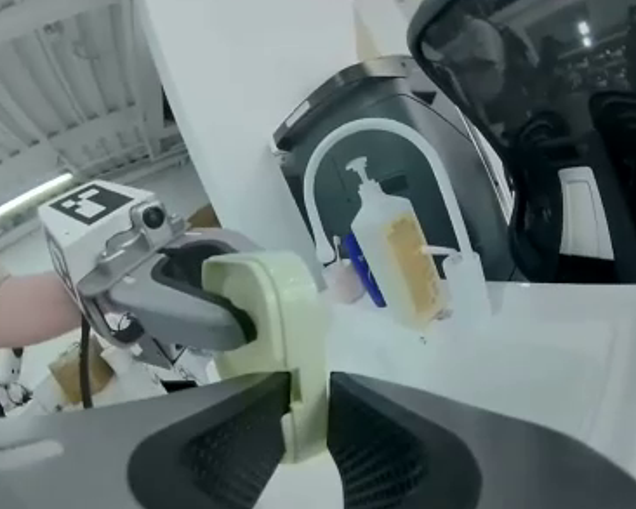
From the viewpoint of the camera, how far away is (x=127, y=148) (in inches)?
119.05

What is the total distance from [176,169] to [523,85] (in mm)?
4399

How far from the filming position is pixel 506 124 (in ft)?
1.369

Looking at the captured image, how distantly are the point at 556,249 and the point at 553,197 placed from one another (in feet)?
0.309

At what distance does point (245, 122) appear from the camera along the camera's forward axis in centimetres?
83.4

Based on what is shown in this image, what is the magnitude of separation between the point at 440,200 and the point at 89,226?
2.235ft

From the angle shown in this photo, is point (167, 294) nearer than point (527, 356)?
Yes

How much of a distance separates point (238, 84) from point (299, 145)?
0.336 metres

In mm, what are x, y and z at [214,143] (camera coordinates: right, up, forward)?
(-338, 363, 781)

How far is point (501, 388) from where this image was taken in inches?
10.09

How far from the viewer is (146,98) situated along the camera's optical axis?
2005 millimetres

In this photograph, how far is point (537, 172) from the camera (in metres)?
0.398

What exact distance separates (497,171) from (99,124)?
349.3 cm

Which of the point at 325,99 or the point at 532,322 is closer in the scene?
the point at 532,322

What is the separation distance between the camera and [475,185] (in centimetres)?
66.9

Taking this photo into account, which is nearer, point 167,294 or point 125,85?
point 167,294

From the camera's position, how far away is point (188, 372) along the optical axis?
0.943m

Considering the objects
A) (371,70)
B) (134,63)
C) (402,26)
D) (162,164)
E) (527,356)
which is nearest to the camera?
(527,356)

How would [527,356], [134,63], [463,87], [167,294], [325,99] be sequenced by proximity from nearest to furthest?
[167,294] → [527,356] → [463,87] → [325,99] → [134,63]

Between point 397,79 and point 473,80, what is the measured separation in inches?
8.88

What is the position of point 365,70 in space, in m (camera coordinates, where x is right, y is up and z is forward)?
(0.120, 0.454, 0.560)

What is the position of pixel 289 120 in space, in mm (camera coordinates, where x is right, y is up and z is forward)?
(-85, 403, 733)

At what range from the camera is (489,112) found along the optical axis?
43.0 centimetres
